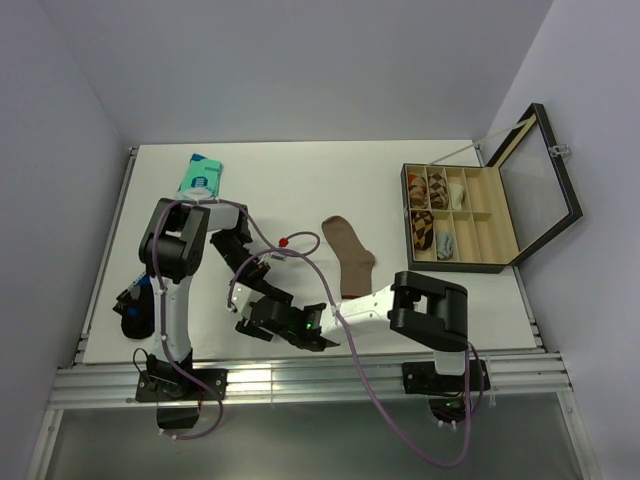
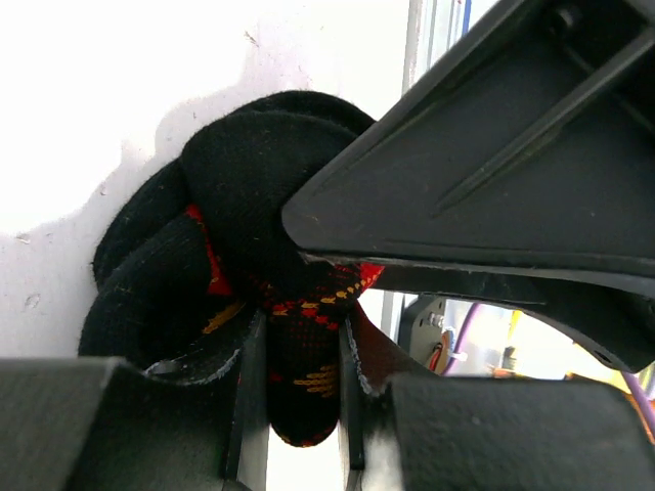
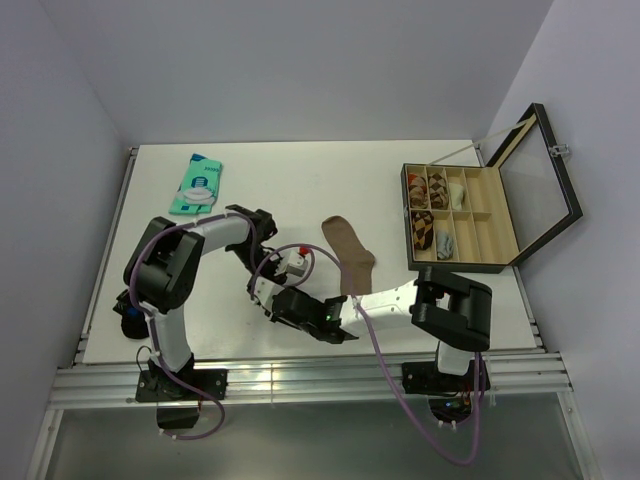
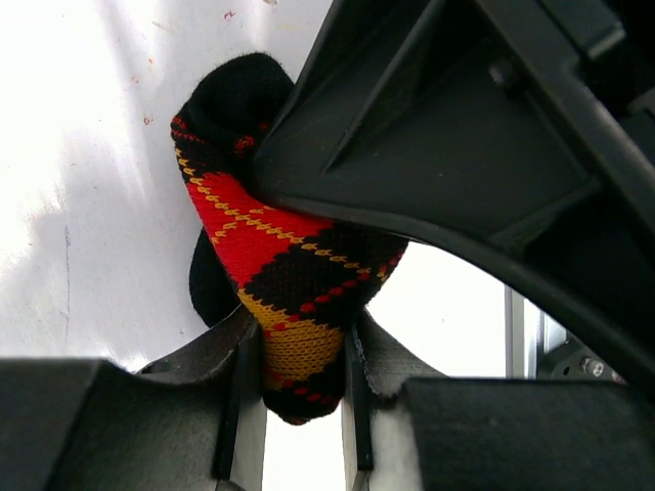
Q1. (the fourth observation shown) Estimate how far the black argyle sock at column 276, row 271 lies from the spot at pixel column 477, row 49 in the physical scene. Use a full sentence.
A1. The direct distance between the spot at pixel column 477, row 49 and the black argyle sock at column 276, row 271 works out to 0.065 metres.

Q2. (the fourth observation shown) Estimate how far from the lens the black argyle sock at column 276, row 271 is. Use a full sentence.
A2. The camera depth at the black argyle sock at column 276, row 271 is 0.101 metres.

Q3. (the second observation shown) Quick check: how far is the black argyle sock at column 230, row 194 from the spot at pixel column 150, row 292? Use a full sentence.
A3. The black argyle sock at column 230, row 194 and the spot at pixel column 150, row 292 sit about 0.030 metres from each other.

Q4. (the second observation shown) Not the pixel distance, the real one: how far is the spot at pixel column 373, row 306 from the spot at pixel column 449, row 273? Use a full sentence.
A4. The distance of the spot at pixel column 373, row 306 from the spot at pixel column 449, row 273 is about 0.094 metres.

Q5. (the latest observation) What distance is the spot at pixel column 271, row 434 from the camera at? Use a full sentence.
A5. Along the camera's viewing axis, the spot at pixel column 271, row 434 is 0.170 metres out.

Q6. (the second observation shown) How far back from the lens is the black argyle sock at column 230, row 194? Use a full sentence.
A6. The camera's distance to the black argyle sock at column 230, row 194 comes out to 0.099 metres.

